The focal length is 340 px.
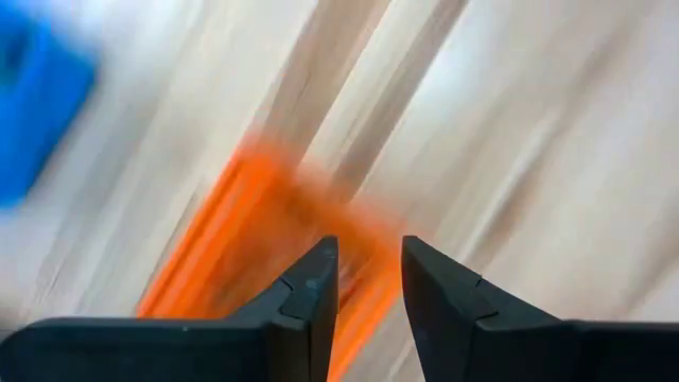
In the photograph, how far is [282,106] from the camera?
9.20 inches

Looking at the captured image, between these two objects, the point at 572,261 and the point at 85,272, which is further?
the point at 85,272

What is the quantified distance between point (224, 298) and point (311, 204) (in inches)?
3.53

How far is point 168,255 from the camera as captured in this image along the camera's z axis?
0.247 m

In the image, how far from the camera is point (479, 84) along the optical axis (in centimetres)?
22.3

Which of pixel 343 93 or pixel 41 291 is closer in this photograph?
pixel 343 93

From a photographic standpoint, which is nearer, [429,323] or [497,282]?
[429,323]

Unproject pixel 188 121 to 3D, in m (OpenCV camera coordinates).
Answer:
(-0.107, -0.051, 0.239)

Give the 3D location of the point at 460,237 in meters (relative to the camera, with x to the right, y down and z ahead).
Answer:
(0.080, 0.029, 0.231)

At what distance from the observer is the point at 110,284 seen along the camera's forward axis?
0.252 m

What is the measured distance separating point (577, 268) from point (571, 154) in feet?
0.250

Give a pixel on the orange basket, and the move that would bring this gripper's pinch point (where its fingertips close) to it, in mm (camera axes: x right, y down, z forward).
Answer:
(244, 244), offset (-78, 16, 129)

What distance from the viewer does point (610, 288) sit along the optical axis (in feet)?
0.739

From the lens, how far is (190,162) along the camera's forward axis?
24.1 centimetres

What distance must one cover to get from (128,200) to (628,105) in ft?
1.128

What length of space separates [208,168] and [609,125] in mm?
268

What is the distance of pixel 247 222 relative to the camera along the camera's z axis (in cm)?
23.7

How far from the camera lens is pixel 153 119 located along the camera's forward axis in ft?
0.791
